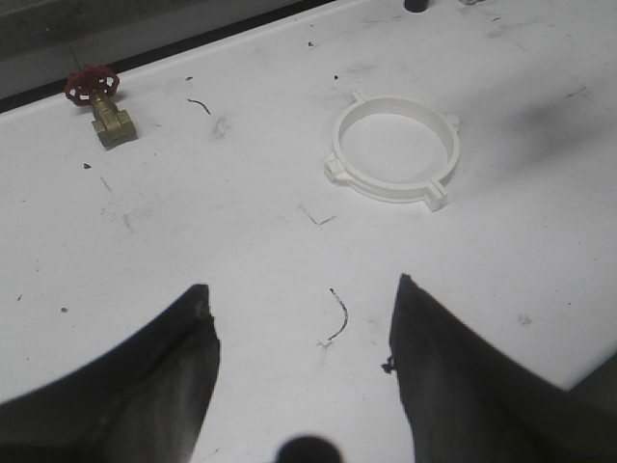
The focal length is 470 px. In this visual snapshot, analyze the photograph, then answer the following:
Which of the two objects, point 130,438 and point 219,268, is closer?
point 130,438

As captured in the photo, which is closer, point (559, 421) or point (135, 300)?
point (559, 421)

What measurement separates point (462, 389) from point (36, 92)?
54.3 cm

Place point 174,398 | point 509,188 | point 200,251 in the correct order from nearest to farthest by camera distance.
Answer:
point 174,398 < point 200,251 < point 509,188

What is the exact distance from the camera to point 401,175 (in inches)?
17.49

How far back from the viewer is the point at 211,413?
320mm

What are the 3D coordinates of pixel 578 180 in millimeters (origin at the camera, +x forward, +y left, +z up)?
(443, -251, 27)

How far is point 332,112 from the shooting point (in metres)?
0.491

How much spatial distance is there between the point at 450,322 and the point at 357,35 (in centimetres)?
52.6

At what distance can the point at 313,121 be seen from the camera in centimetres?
48.3

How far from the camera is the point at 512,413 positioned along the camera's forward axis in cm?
6.6

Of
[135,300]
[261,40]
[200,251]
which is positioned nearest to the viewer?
[135,300]

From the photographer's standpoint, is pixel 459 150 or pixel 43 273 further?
pixel 459 150

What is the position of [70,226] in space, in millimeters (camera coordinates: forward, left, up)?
(405, 203, -14)

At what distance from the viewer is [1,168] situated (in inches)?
17.27

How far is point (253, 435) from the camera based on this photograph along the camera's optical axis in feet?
1.031

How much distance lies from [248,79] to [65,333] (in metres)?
0.308

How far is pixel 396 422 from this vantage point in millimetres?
320

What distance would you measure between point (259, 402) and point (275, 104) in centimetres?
29.6

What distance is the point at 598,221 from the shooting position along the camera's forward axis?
1.367ft

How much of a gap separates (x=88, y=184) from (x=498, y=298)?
36.5cm

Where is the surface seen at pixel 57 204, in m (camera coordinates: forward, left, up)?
(0.418, 0.221, 0.005)

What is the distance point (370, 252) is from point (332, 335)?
0.260ft
